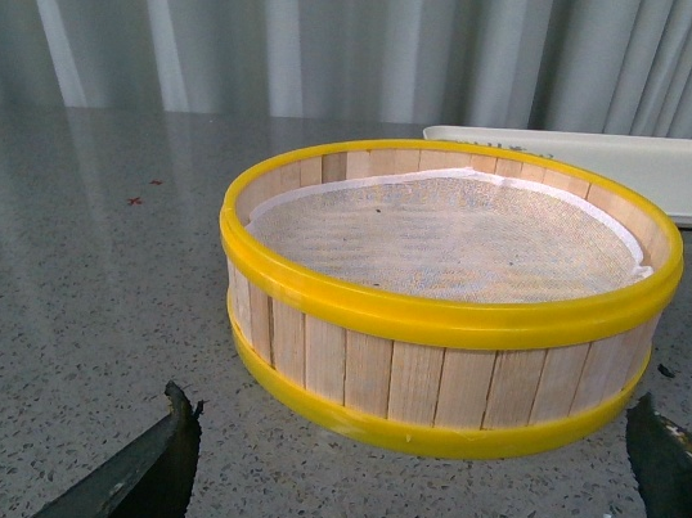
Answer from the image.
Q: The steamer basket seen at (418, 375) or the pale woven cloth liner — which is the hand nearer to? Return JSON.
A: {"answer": "steamer basket"}
